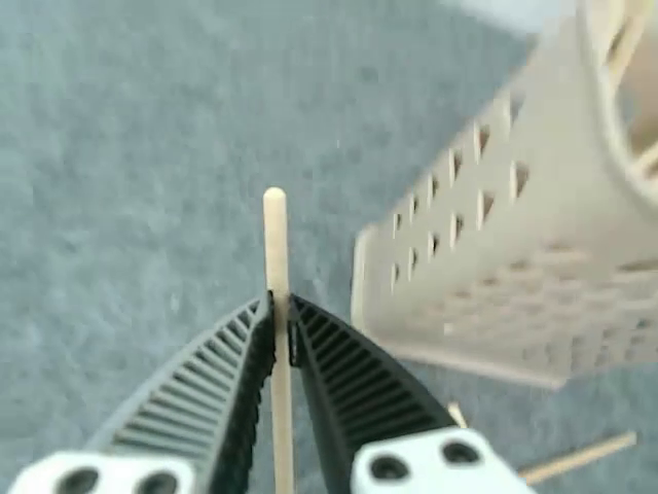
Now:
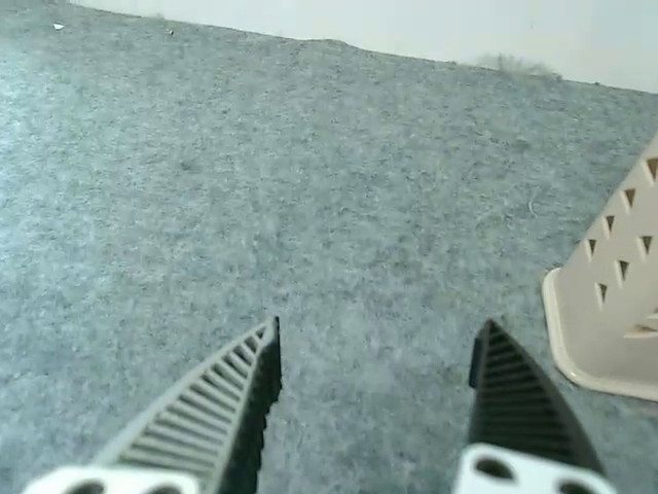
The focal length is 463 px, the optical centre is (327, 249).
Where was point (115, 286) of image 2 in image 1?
out of view
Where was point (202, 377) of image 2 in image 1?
on the gripper
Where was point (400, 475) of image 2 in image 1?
hidden
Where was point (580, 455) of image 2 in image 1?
on the gripper
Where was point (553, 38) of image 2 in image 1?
out of view
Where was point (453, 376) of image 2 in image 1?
hidden
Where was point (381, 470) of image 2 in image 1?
hidden
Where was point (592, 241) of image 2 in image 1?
[400, 216]
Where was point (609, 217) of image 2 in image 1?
[415, 200]
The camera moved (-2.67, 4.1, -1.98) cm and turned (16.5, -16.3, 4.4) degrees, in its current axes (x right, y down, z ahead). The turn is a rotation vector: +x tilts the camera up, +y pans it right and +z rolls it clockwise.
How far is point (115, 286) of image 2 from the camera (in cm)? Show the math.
In image 1: out of view, so can't triangulate
Depth ≈ 23.6 cm
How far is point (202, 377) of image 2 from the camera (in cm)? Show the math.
In image 1: it moves with the camera, so can't triangulate
Depth ≈ 9.9 cm
